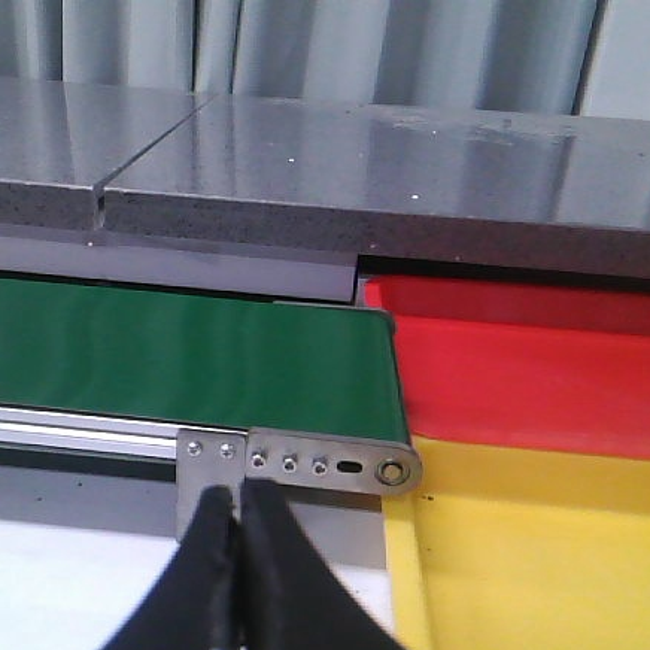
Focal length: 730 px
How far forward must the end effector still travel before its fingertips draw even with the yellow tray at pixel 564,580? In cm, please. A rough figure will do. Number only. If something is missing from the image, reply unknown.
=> 20
